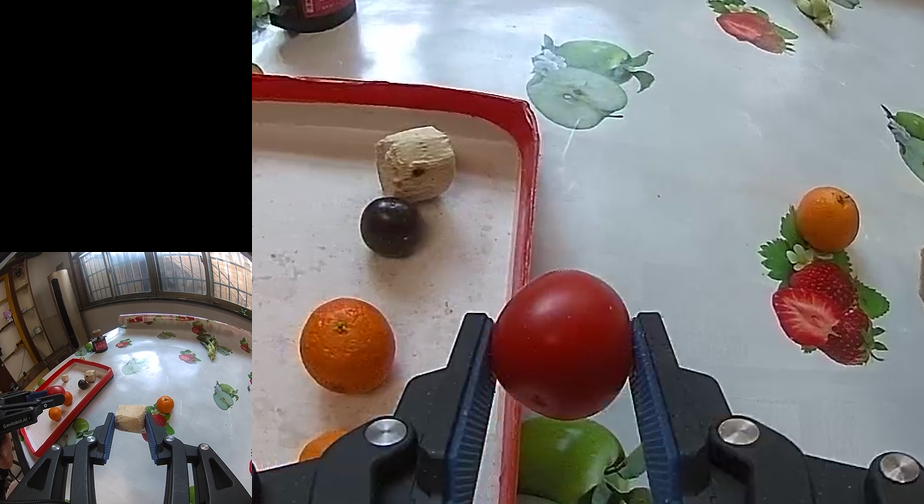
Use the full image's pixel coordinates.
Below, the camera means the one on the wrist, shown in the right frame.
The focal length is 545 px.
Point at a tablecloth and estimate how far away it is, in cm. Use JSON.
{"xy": [674, 106], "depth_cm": 33.3}
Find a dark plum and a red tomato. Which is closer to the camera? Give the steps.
Dark plum: at (391, 225), depth ≈ 22.2 cm
Red tomato: at (562, 344), depth ≈ 10.5 cm
Compare the depths: 10.5 < 22.2
Answer: red tomato
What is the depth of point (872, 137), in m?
0.35
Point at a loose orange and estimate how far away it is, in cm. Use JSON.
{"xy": [830, 218], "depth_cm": 25.6}
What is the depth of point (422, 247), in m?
0.24
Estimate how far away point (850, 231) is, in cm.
25.6
